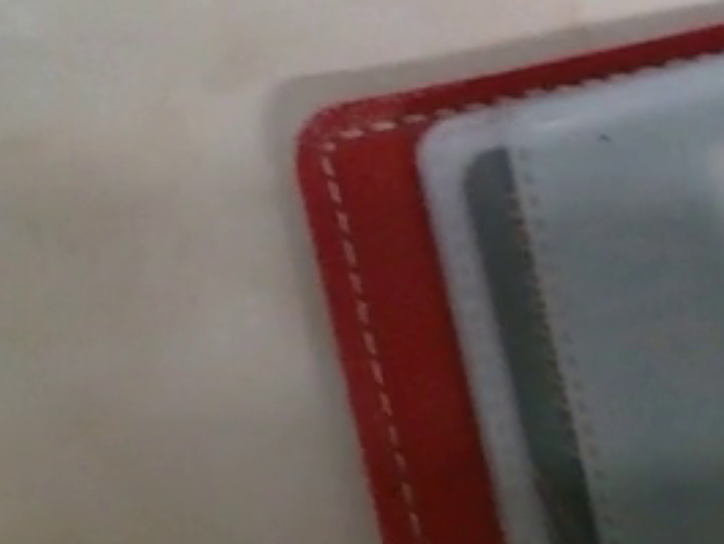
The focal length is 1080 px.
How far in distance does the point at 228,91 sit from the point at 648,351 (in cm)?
4.9

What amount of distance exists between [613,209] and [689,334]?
0.045ft

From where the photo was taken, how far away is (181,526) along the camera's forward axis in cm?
11.1

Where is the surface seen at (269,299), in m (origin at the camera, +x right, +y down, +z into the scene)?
(-0.009, 0.003, 0.110)

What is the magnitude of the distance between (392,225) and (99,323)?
0.104ft

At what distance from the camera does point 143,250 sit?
111 mm

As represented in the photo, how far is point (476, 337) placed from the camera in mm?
100

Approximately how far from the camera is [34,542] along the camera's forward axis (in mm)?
112

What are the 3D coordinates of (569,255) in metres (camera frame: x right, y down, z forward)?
(0.019, -0.002, 0.098)

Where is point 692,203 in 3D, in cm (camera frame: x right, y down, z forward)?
(3.1, -0.6, 9.8)

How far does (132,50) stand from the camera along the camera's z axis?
0.110 metres

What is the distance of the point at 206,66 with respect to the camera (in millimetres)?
110

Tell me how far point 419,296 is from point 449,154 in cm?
1.4

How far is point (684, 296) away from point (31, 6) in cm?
7.1

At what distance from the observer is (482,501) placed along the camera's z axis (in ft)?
0.336

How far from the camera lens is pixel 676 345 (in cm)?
9.8

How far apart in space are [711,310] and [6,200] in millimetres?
70

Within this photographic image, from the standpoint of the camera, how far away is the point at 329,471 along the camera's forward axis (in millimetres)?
110
